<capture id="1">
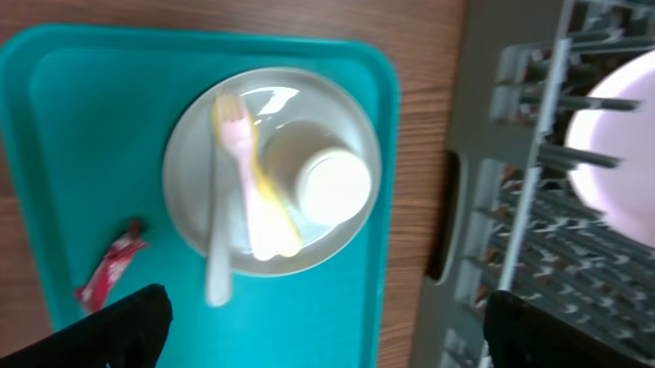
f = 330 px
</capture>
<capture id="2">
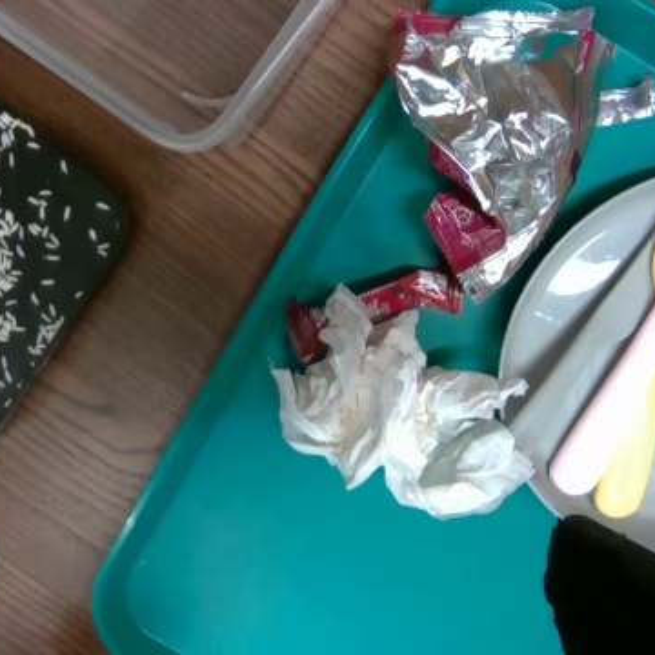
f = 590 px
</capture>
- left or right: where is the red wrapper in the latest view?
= right
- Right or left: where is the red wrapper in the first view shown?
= left
